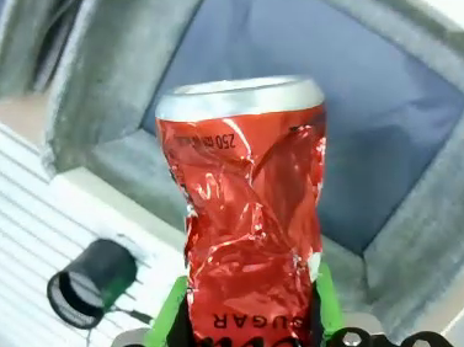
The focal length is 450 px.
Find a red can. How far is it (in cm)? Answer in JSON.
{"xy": [249, 245], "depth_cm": 12.8}
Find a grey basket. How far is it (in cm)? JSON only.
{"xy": [94, 92], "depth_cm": 31.6}
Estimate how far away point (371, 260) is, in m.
0.344
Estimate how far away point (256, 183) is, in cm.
12.7
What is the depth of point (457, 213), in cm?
29.1
